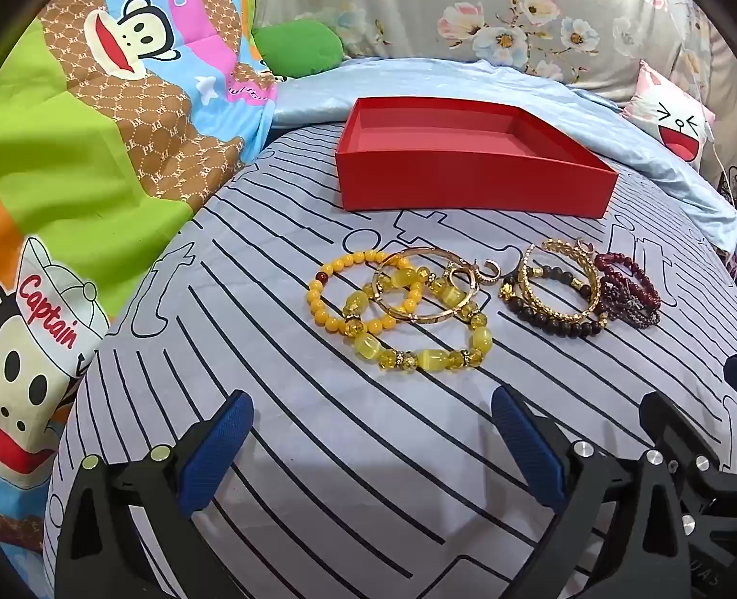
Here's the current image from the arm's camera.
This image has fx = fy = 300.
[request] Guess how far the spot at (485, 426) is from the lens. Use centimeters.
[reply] 11.2 centimeters or so.
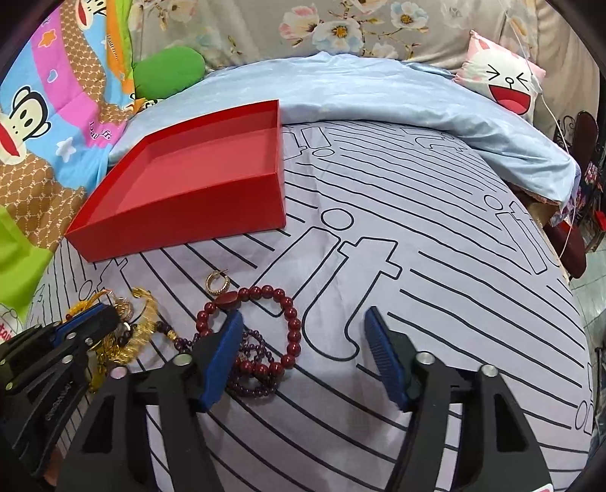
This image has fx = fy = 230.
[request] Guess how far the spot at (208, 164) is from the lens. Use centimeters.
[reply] 27.3 centimeters or so.
